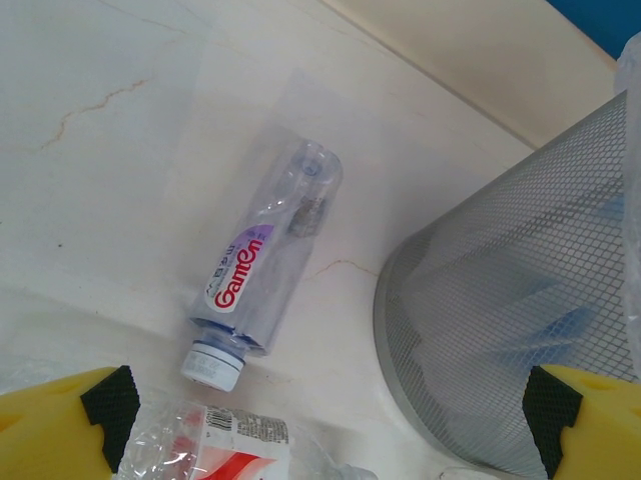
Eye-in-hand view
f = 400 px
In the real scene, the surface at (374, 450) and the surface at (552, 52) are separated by 18.9 inches, point to point.
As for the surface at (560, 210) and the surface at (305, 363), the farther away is the surface at (305, 363).
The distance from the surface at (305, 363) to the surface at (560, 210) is 7.4 inches.
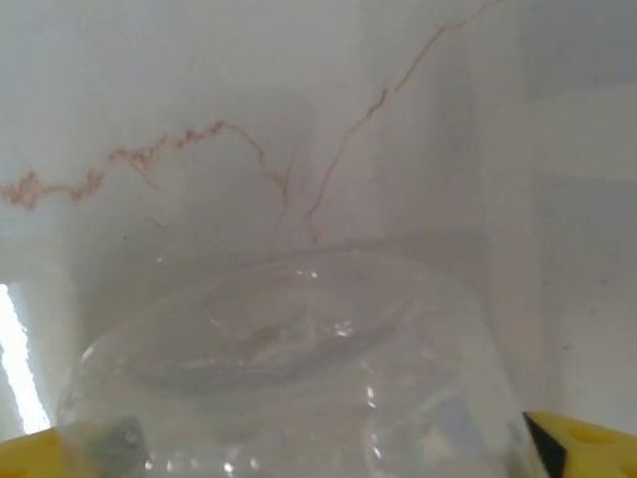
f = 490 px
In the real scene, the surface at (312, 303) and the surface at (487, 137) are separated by 2.0 inches, point to point.
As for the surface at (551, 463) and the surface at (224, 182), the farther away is the surface at (224, 182).
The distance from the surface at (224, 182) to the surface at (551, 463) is 3.0 inches.
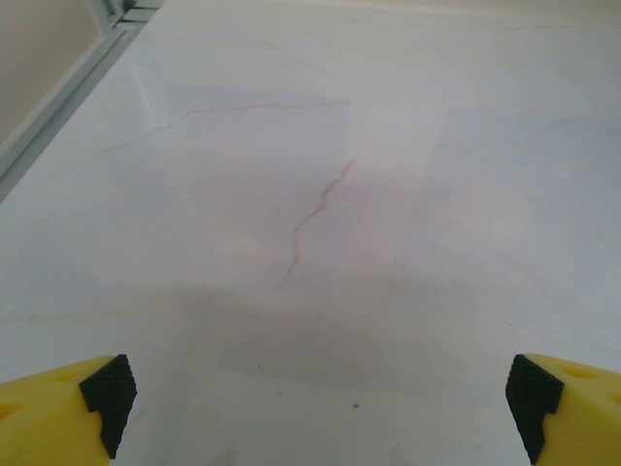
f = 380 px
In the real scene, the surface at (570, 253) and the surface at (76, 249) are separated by 10.6 inches, point to point.
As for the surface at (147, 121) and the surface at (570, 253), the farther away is the surface at (147, 121).
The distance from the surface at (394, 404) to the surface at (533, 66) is 11.8 inches.
